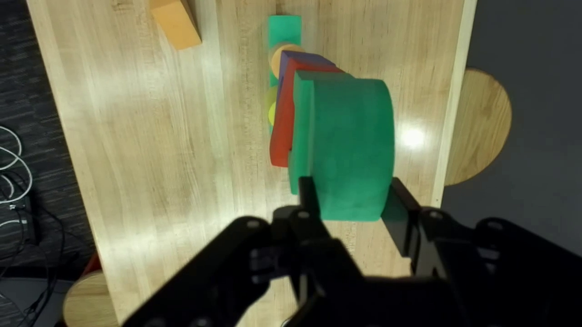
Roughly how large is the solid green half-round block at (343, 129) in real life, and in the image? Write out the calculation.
True size ≈ 7.7 cm
Edge pixels: (339, 219), (346, 76)
Size in pixels = √((346 - 339)² + (219 - 76)²) = 143 px
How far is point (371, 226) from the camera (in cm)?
62.4
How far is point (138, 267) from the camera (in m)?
0.59
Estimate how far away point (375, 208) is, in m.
0.16
